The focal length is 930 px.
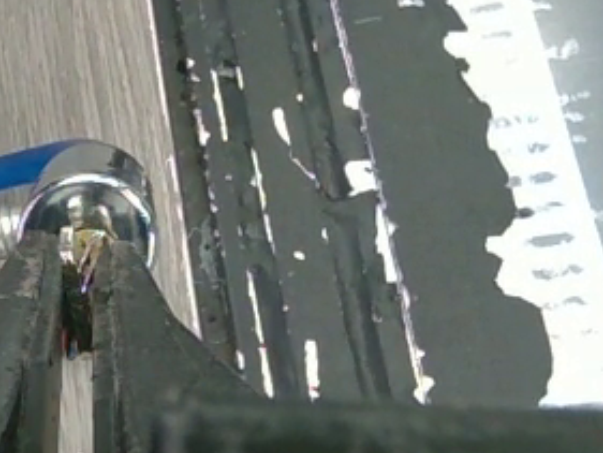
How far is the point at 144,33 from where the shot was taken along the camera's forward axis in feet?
1.173

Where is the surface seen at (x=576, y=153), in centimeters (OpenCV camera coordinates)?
(9.2, -2.6, 34.9)

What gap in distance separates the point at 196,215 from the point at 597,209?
0.447 feet

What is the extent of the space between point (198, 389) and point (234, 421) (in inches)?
2.05

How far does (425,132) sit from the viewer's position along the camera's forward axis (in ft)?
1.144

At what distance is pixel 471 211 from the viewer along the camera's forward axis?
0.343 metres

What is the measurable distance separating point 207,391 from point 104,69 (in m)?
0.287

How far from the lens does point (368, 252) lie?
34.0 cm

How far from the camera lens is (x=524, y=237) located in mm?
342

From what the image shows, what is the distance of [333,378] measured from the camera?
332mm

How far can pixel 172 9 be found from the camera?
1.182 feet

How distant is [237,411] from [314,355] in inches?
11.82

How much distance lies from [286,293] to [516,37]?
12.5 centimetres

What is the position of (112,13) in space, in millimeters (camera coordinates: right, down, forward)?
(-74, -84, 359)

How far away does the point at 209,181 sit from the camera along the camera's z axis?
1.134 feet

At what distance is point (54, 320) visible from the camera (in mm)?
101

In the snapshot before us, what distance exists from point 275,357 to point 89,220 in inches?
7.50

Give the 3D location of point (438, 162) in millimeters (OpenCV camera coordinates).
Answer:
(46, -23, 346)
